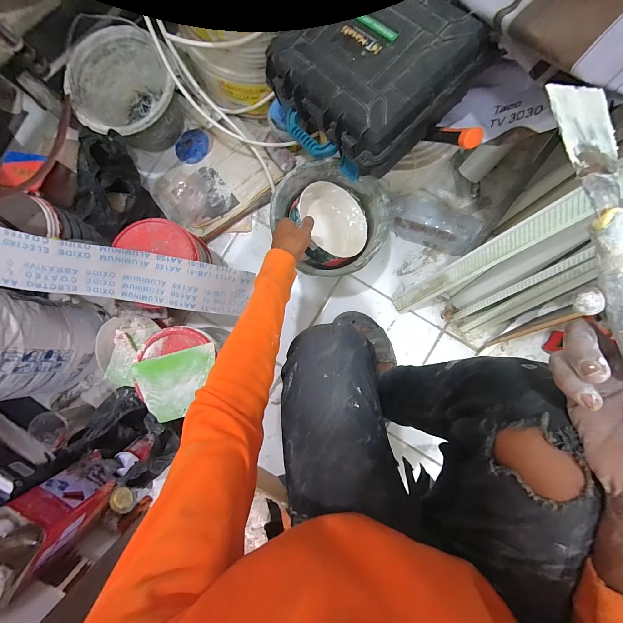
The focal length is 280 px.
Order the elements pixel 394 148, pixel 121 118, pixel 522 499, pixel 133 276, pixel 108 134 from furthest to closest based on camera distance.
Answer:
pixel 121 118, pixel 108 134, pixel 133 276, pixel 394 148, pixel 522 499

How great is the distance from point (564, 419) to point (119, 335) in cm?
86.0

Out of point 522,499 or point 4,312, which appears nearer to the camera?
point 522,499

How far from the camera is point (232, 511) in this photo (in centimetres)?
25.5

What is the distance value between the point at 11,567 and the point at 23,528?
0.256 feet

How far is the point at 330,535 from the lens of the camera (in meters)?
0.29

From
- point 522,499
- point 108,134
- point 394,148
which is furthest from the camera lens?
point 108,134

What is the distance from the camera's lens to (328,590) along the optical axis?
0.23 m

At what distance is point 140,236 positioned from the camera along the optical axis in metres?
0.58

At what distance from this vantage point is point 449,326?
736mm

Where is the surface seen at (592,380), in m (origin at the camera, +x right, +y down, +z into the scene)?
(0.184, 0.045, 0.184)

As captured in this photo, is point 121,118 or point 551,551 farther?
point 121,118

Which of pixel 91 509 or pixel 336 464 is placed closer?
pixel 336 464

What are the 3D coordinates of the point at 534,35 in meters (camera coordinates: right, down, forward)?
(0.290, -0.358, 0.365)

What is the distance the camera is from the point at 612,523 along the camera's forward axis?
0.671ft

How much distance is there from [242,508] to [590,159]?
401 millimetres

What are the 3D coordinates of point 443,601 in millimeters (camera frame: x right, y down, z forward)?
(104, 229, 221)

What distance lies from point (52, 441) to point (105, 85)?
888 mm

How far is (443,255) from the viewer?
746 millimetres

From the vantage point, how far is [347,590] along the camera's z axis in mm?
230

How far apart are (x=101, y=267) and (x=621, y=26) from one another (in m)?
0.80

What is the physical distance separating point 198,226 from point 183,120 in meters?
0.30

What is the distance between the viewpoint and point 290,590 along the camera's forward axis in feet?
0.72
